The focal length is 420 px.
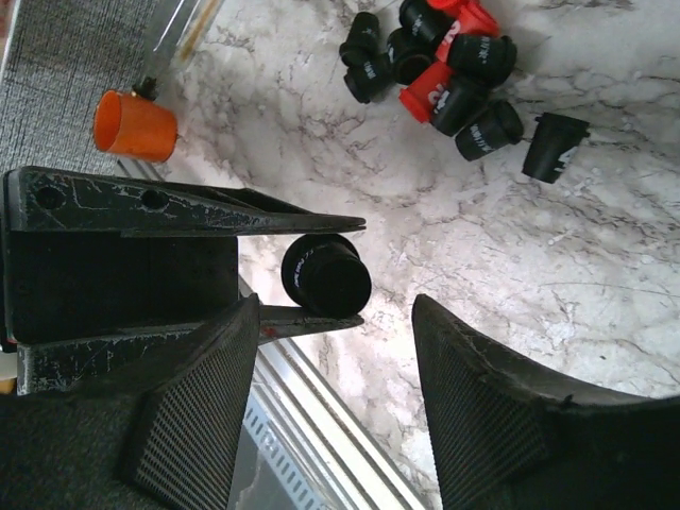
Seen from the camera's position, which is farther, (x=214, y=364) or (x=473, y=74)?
(x=473, y=74)

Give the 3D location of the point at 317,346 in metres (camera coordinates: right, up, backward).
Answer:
(-0.025, -0.091, -0.425)

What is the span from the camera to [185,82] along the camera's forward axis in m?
0.601

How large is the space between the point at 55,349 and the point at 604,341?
0.989 ft

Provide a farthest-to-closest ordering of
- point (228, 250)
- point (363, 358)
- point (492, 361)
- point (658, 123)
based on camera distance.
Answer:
point (363, 358)
point (658, 123)
point (228, 250)
point (492, 361)

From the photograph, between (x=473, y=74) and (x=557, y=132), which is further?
(x=473, y=74)

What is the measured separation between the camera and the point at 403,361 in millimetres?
363

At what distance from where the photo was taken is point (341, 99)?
41.9 centimetres

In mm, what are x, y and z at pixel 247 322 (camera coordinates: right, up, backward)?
(-29, -20, -129)

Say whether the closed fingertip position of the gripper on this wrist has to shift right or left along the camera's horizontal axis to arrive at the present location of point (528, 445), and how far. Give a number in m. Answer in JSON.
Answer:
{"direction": "right", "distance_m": 0.031}

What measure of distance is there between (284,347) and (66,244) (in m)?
0.320

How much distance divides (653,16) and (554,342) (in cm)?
22.1

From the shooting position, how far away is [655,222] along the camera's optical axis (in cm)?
25.9

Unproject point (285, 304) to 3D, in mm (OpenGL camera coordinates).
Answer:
(-62, -51, -454)

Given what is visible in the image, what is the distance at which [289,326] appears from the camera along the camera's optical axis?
0.162 meters

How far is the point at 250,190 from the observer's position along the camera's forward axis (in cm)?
21.0

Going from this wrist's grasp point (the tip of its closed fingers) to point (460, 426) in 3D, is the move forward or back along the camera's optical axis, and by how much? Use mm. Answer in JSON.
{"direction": "back", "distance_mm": 61}

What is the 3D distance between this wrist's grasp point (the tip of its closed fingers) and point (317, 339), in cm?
28.5

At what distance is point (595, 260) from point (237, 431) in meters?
0.261

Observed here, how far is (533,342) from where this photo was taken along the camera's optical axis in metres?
0.299

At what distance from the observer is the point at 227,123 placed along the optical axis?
1.748 feet

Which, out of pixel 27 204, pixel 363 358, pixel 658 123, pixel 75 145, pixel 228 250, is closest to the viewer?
pixel 27 204

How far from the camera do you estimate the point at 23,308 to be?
0.144 metres

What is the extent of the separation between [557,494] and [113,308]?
0.166m

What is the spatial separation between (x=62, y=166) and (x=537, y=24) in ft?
2.315

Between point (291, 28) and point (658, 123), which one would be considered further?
point (291, 28)

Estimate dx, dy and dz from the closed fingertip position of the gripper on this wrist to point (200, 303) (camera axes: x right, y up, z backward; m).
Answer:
(-0.062, -0.004, -0.050)
